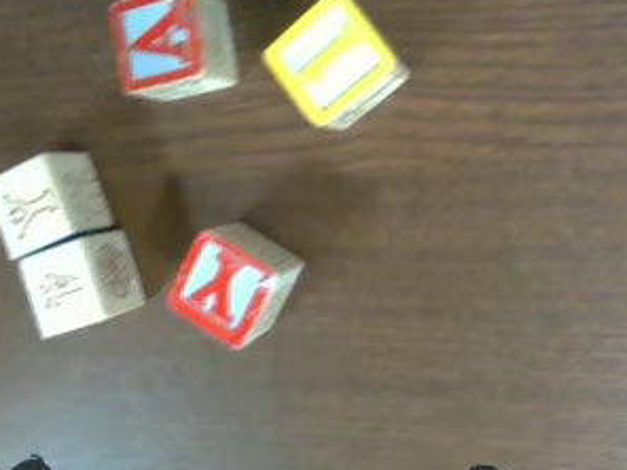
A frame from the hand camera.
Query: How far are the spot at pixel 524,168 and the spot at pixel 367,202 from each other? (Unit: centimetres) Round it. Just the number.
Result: 5
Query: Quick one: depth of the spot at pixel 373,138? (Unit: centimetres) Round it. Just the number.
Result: 24
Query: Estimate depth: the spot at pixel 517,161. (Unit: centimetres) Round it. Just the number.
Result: 23
